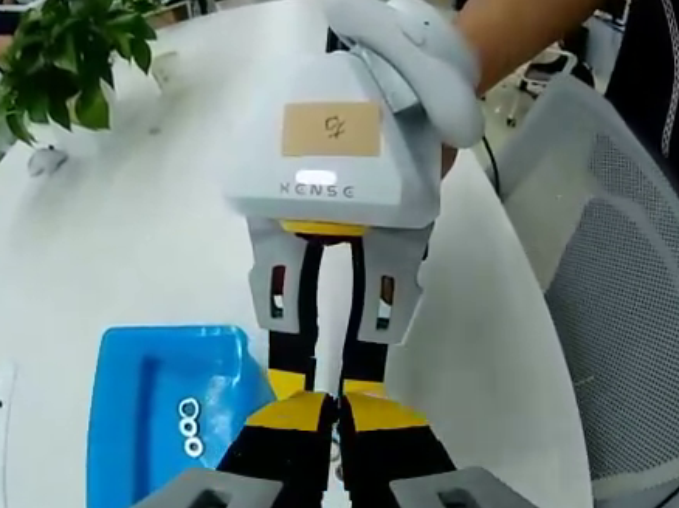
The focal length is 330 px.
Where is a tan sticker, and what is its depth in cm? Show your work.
Pixel: (318, 129)
Endpoints: (282, 129), (380, 129)
Apparent size = 380 − 282 = 98 px
Actual size ≈ 2.5 cm
Depth = focal length × actual size / apparent size = 330 × 2.5 / 98 = 8.4 cm
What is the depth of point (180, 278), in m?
0.29
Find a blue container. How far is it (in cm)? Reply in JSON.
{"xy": [149, 367], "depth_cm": 23.3}
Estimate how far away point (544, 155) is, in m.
0.30
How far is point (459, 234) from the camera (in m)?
0.31
